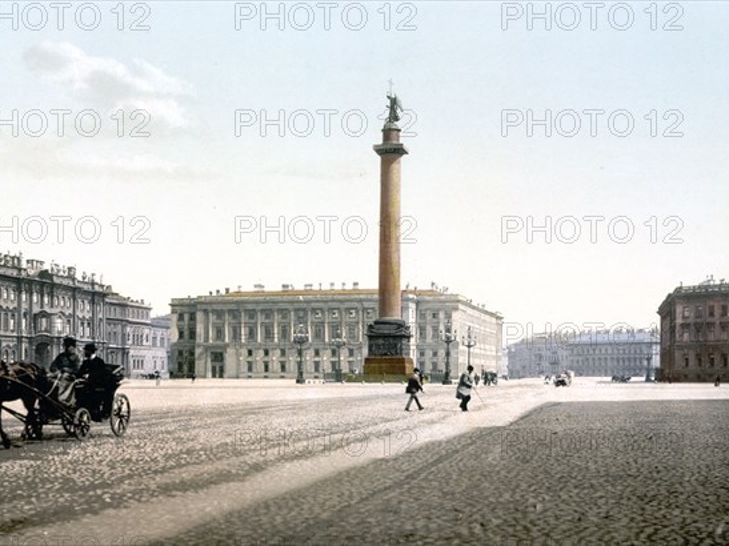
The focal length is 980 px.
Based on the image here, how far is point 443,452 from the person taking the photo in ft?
49.9

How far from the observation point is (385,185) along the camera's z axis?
6356cm

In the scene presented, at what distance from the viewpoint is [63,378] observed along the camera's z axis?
1619 cm

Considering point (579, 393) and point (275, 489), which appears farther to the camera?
point (579, 393)

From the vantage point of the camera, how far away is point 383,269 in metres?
63.0

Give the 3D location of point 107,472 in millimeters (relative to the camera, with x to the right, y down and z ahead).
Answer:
(-3152, 2442, 12002)

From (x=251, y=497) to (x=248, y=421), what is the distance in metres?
13.1

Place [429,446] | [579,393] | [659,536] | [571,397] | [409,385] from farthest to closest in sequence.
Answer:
[579,393] → [571,397] → [409,385] → [429,446] → [659,536]

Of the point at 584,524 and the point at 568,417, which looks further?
the point at 568,417

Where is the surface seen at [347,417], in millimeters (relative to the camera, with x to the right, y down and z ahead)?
(-446, 3721, 25188)

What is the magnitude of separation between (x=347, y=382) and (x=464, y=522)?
2644 inches

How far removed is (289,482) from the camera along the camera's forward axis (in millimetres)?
11204

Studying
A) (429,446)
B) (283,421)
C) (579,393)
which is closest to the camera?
(429,446)

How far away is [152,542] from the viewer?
7579 millimetres

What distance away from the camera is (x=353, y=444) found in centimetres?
1659

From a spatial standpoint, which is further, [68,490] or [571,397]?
[571,397]

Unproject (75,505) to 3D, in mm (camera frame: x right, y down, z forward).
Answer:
(-2767, 2225, 9369)

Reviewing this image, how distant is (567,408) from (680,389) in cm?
3531

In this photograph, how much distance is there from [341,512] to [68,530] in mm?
2461

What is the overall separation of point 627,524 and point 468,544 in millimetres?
1843

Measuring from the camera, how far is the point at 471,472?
1237 cm

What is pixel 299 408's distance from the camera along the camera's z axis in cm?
3061

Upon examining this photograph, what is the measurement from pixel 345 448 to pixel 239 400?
2273 cm
